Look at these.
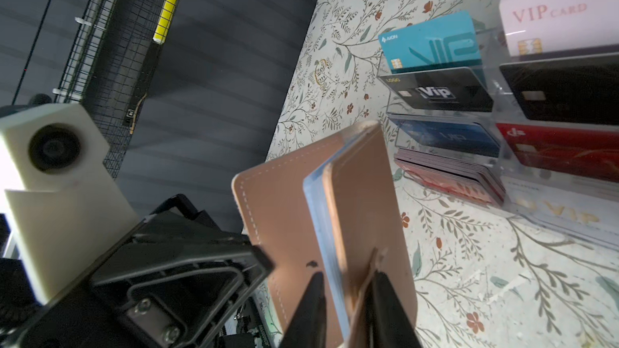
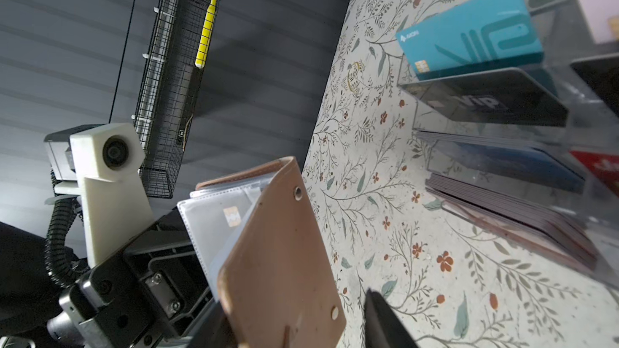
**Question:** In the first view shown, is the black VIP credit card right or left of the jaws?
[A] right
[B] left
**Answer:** A

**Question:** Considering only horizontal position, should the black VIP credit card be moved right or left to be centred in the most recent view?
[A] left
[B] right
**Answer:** A

